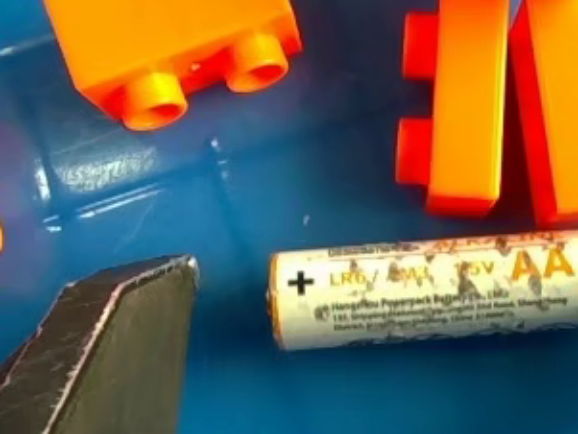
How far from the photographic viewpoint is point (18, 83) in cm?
12.5

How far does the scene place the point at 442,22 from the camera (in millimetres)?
103

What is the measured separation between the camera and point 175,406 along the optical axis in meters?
0.090

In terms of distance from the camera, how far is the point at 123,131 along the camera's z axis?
0.399 feet

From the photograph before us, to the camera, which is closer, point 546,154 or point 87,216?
point 546,154

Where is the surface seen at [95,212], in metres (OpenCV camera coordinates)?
(-0.029, -0.001, 0.120)

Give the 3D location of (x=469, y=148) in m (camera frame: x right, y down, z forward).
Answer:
(0.024, -0.009, 0.099)

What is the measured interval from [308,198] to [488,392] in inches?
1.56

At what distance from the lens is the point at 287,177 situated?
0.384ft

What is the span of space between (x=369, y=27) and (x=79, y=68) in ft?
0.143

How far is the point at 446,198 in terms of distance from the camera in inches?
3.96

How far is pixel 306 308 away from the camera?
0.331 feet

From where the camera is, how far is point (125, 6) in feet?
0.351

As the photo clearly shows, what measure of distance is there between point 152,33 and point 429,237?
0.048 m

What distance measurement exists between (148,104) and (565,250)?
6.0 centimetres

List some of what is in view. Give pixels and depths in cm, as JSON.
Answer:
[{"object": "AA battery", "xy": [450, 289], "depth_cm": 9.9}]
